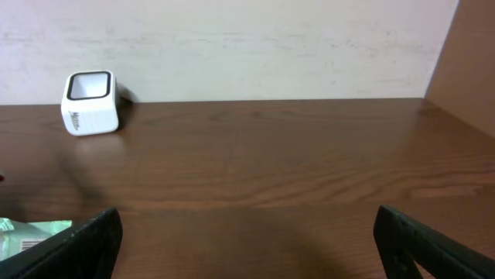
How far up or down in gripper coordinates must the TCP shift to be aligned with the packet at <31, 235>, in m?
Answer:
Shift 0.123 m down.
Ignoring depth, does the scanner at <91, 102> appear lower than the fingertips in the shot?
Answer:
No.
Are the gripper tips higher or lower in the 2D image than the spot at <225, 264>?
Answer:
In the 2D image, the gripper tips appear higher than the spot at <225, 264>.
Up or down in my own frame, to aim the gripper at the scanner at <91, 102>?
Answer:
It's down in the gripper's frame.
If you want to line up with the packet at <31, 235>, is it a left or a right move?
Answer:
Going by the photo, left.
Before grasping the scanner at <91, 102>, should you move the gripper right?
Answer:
No
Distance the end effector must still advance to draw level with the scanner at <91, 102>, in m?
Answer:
Approx. 0.347 m.
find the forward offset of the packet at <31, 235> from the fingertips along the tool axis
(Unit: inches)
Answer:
4.5 in or so.
